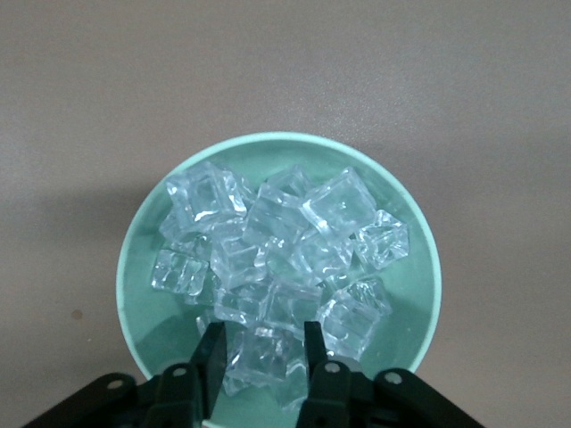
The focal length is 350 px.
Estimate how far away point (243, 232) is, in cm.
15.0
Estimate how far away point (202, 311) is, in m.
0.170
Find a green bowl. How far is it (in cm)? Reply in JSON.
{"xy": [157, 323], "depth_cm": 15.6}
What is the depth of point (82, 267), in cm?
19.3
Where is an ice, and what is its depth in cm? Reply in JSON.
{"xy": [381, 242], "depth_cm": 15.3}
